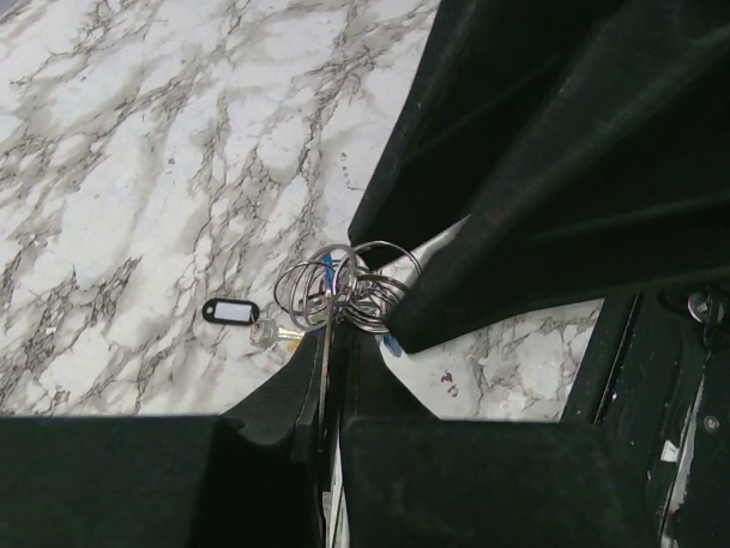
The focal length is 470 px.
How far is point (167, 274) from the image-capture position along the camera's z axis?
40.9cm

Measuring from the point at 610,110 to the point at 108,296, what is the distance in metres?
0.421

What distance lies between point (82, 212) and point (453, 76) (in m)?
0.436

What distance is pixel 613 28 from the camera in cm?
6.7

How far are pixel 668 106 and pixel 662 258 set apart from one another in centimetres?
4.2

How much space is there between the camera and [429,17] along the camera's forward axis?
54.3cm

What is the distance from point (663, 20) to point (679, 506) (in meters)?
0.402

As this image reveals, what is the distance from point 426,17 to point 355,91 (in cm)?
14.1

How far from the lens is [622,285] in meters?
0.100

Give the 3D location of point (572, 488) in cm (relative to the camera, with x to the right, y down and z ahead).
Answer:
(1.4, 1.4, 3.0)

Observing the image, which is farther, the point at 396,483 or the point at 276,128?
the point at 276,128

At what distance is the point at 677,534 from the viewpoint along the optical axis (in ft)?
1.110

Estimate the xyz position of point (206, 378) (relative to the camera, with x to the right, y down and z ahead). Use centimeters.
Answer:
(-12.7, 8.3, 37.5)

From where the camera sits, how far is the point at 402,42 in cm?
52.6

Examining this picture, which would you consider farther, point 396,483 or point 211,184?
point 211,184

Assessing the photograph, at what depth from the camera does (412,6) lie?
0.550m

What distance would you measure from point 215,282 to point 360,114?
0.740ft

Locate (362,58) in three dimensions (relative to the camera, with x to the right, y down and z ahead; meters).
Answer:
(-0.003, -0.237, 0.515)

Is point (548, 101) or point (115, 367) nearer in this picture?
point (548, 101)

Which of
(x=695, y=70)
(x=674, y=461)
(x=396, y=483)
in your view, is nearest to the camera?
(x=396, y=483)

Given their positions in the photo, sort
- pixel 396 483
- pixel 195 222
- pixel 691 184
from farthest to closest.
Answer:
pixel 195 222 > pixel 691 184 > pixel 396 483

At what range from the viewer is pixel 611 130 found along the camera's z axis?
0.068 metres

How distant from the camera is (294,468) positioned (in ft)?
0.198
